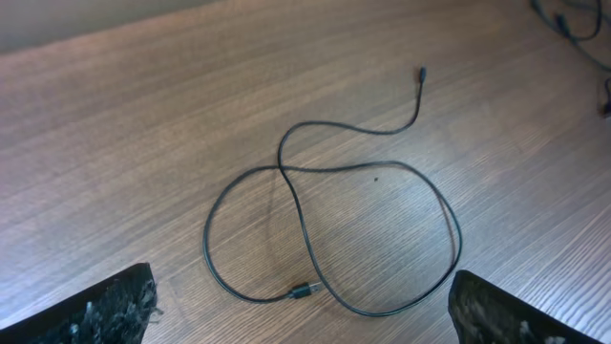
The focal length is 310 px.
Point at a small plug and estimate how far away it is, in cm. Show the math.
Pixel: (302, 290)
Endpoints: (289, 295), (321, 284)
Span in pixels = √((321 - 289)² + (295 - 284)²) = 34 px
Physical span ≈ 3.3 cm
Distance from the camera = focal length · physical span / span in pixels = 310 · 3.3 / 34 = 30.1 cm
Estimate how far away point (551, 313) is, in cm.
37.0
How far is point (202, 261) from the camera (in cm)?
29.8
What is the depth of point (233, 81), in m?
0.369
